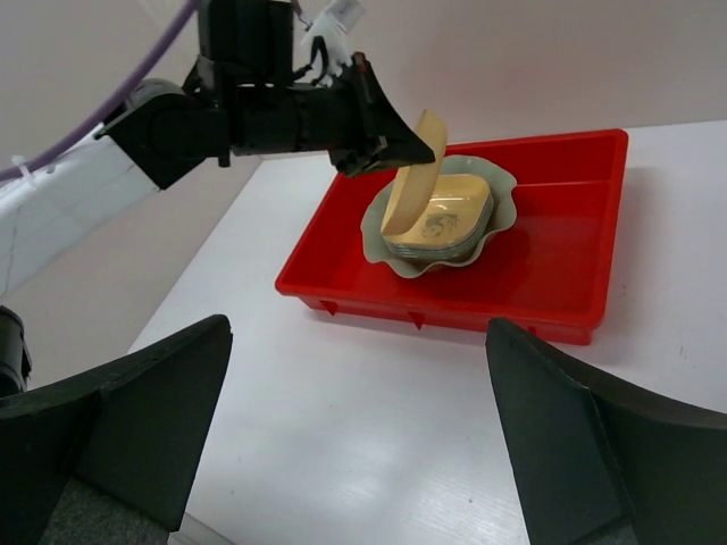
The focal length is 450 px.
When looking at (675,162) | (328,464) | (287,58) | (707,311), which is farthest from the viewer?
(675,162)

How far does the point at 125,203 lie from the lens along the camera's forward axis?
0.324 meters

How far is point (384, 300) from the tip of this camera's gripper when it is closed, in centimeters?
39.8

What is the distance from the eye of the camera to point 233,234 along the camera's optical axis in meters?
0.928

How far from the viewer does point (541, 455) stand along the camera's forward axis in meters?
0.100

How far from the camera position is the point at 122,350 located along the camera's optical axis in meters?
0.836

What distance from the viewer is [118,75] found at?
0.797 meters

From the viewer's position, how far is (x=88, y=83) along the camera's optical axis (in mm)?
758

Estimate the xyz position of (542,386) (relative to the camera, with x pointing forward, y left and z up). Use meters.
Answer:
(0.100, -0.038, -0.026)

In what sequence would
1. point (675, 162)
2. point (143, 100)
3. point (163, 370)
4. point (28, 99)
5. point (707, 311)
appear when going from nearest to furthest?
point (163, 370), point (143, 100), point (707, 311), point (675, 162), point (28, 99)

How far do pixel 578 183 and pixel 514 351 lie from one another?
1.896ft

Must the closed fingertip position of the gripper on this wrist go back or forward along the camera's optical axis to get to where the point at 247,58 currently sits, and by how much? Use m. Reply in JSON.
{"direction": "forward", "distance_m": 0.174}

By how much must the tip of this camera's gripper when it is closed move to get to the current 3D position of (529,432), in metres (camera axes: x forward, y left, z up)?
(-0.041, -0.044, -0.020)

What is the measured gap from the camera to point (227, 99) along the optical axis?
329 millimetres

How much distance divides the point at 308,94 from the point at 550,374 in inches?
13.19

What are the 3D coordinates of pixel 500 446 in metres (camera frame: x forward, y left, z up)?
(0.459, -0.131, -0.184)

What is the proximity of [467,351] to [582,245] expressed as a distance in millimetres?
198

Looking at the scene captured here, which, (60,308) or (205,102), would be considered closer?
(205,102)

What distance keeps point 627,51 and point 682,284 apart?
1.015 ft

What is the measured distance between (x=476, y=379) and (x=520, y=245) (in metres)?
0.198

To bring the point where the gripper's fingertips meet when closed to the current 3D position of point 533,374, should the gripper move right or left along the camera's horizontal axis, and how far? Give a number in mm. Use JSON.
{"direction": "right", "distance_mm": 44}

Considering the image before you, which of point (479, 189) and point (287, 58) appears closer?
point (287, 58)

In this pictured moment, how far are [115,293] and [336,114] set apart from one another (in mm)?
644

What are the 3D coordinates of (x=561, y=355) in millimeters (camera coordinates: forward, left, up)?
(106, -45, -21)

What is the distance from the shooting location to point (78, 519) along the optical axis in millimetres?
76

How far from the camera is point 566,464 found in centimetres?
8.7

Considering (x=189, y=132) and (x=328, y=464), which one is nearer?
(x=189, y=132)
